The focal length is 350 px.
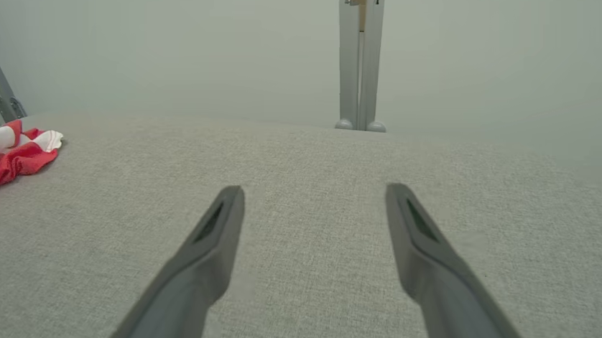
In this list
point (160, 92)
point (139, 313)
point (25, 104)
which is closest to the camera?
point (139, 313)

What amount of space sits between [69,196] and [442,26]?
1.972 ft

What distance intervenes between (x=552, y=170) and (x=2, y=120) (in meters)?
1.258

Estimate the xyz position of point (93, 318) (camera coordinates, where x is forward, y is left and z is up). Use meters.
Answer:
(0.232, 0.136, -0.099)

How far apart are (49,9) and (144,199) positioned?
0.783 metres

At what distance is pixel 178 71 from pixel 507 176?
0.712m

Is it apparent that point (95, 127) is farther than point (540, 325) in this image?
Yes

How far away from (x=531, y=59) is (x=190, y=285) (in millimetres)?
691

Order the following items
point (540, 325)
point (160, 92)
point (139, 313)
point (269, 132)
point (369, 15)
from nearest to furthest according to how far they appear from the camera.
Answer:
point (139, 313), point (540, 325), point (269, 132), point (369, 15), point (160, 92)

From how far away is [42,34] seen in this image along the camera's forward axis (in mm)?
870

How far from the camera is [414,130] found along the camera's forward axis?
72.0cm

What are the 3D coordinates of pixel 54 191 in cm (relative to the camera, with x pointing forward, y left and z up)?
(35.2, 24.7, -2.3)

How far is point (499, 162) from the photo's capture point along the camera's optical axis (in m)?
0.362

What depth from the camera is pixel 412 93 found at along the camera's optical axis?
682 mm

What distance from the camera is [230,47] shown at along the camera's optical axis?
0.740 m

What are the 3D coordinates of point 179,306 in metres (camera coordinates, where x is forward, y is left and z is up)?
(0.070, 0.024, -0.027)

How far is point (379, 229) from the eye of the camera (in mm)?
280

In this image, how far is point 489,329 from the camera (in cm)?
6.4

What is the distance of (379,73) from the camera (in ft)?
2.232

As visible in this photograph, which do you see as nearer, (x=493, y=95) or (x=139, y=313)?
(x=139, y=313)

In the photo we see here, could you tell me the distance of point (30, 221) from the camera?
0.316m

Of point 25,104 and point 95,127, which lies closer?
point 95,127
